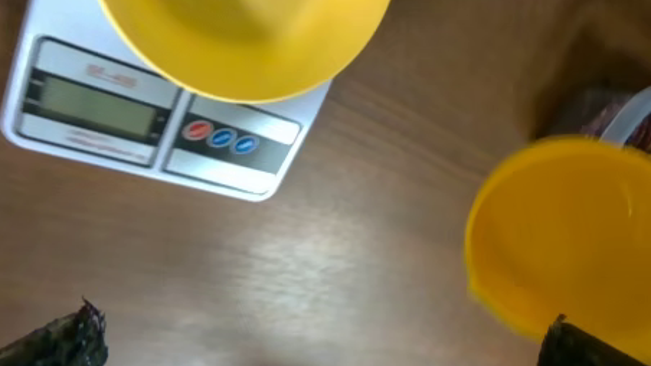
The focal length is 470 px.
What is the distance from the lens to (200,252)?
32.4 centimetres

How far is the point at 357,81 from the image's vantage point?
12.09 inches

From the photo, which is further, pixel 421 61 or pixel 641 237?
pixel 421 61

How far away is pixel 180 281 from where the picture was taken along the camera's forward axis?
1.079ft

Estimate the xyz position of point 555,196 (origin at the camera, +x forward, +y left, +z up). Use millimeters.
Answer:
(145, -72, -4)

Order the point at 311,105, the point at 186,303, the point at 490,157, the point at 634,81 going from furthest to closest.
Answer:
the point at 634,81 > the point at 490,157 > the point at 186,303 > the point at 311,105

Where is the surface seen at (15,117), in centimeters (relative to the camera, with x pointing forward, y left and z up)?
(22.7, 15.1, 3.2)

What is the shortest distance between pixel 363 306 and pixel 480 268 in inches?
10.68

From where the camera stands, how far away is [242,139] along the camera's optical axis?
0.898 ft

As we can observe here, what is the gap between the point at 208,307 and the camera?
348 millimetres

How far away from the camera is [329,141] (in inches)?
12.61

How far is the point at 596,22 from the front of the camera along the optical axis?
0.362 m

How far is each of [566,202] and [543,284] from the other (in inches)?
1.16

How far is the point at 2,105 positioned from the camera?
0.237m

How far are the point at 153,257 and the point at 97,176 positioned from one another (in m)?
0.068

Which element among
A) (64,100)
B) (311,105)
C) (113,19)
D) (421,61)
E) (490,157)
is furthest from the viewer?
(490,157)

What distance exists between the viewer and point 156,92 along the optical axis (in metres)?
0.242

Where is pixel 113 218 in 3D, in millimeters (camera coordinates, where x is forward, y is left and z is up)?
(288, 131, -22)

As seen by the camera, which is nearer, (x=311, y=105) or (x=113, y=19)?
(x=113, y=19)

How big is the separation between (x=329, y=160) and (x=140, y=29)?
17.1cm

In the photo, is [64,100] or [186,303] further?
[186,303]

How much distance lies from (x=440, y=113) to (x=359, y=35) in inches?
6.22

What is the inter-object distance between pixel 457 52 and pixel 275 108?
14.2 centimetres
